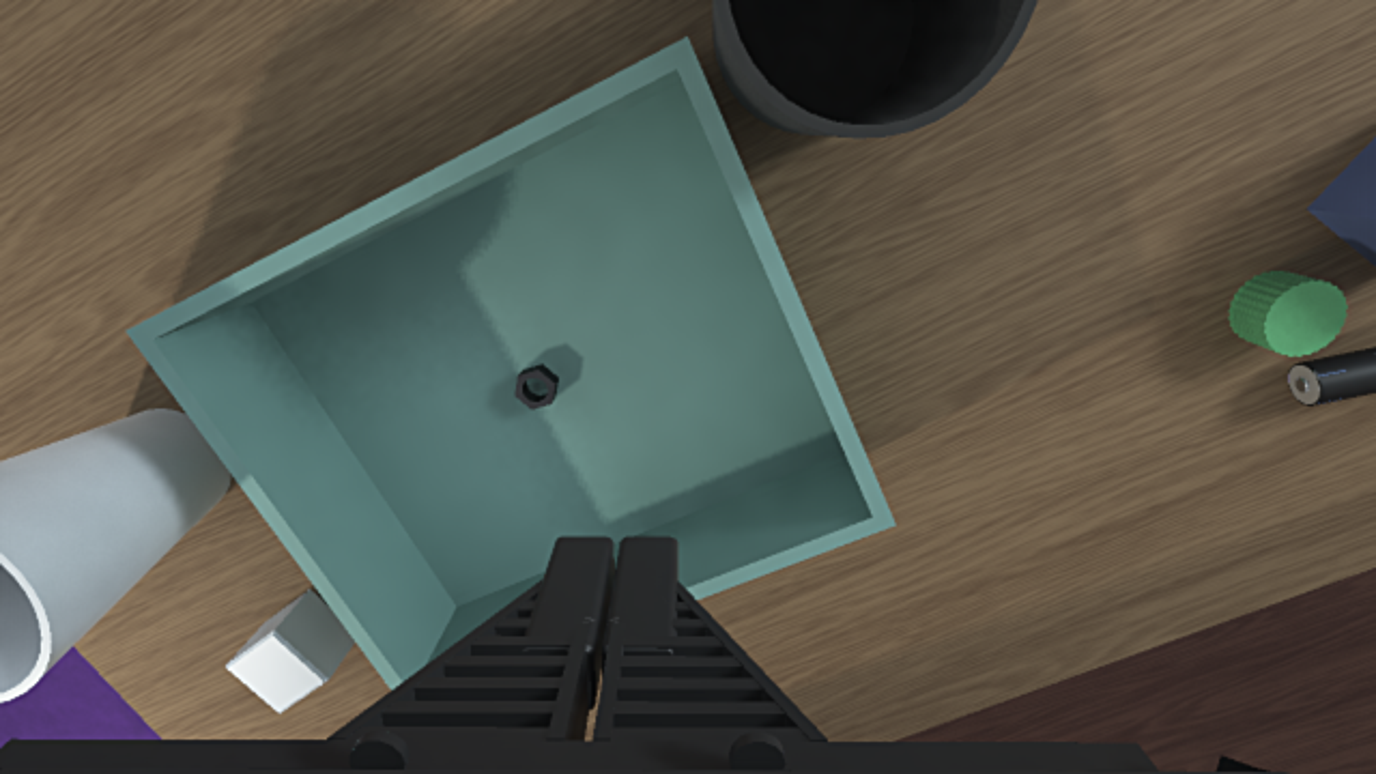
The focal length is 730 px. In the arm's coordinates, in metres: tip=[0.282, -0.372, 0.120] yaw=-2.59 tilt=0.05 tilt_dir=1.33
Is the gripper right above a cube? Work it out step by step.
Cube: pixel (293, 652)
Spot straight below the gripper: (676, 294)
Error right in the picture ~ -0.172 m
Error up in the picture ~ -0.161 m
Picture right, in the arm's axes = (cos(yaw), sin(yaw)) = (cos(-2.59), sin(-2.59)) = (-0.852, -0.524)
Picture up, in the arm's axes = (-sin(yaw), cos(yaw)) = (0.524, -0.852)
Move = error right * picture right + error up * picture up = -0.172 * (-0.852, -0.524) + (-0.161) * (0.524, -0.852) = (0.062, 0.227) m
Target = tip + move = (0.282, -0.372) + (0.062, 0.227) = (0.344, -0.145) m
Length of the move = sqrt(0.062**2 + 0.227**2) = 0.235 m
Lined up (within 0.02 m)? 0.235 >= 0.02, so no
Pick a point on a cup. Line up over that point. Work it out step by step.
Cup: pixel (93, 529)
Spot straight below the gripper: (676, 294)
Error right in the picture ~ -0.200 m
Error up in the picture ~ -0.069 m
Picture right, in the arm's axes = (cos(yaw), sin(yaw)) = (cos(-2.59), sin(-2.59)) = (-0.852, -0.524)
Picture up, in the arm's axes = (-sin(yaw), cos(yaw)) = (0.524, -0.852)
Move = error right * picture right + error up * picture up = -0.200 * (-0.852, -0.524) + (-0.069) * (0.524, -0.852) = (0.134, 0.164) m
Target = tip + move = (0.282, -0.372) + (0.134, 0.164) = (0.416, -0.208) m
Length of the move = sqrt(0.134**2 + 0.164**2) = 0.212 m
Lined up before moving (within 0.02 m)? 0.212 >= 0.02, so no
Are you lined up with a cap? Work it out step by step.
Cap: pixel (1288, 312)
Spot straight below the gripper: (676, 294)
Error right in the picture ~ 0.234 m
Error up in the picture ~ -0.001 m
Picture right, in the arm's axes = (cos(yaw), sin(yaw)) = (cos(-2.59), sin(-2.59)) = (-0.852, -0.524)
Picture up, in the arm's axes = (-sin(yaw), cos(yaw)) = (0.524, -0.852)
Move = error right * picture right + error up * picture up = 0.234 * (-0.852, -0.524) + (-0.001) * (0.524, -0.852) = (-0.200, -0.122) m
Target = tip + move = (0.282, -0.372) + (-0.200, -0.122) = (0.082, -0.494) m
Length of the move = sqrt((-0.200)**2 + (-0.122)**2) = 0.234 m
Lined up (within 0.02 m)? 0.234 >= 0.02, so no
